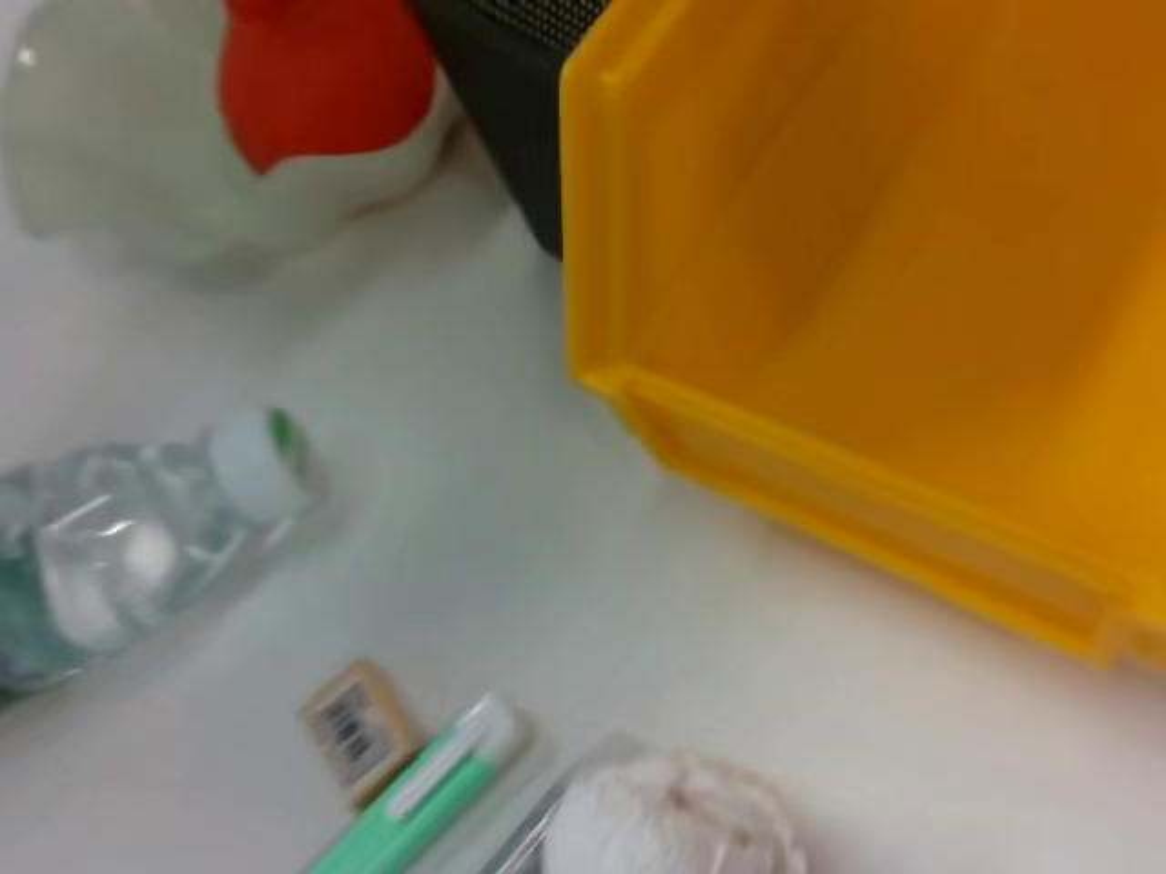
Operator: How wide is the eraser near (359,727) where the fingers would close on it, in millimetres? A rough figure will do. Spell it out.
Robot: twenty-three millimetres
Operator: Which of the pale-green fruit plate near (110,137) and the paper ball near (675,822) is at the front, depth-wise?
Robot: the paper ball
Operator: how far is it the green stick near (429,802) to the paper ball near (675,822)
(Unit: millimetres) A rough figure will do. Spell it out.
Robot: seventy-four millimetres
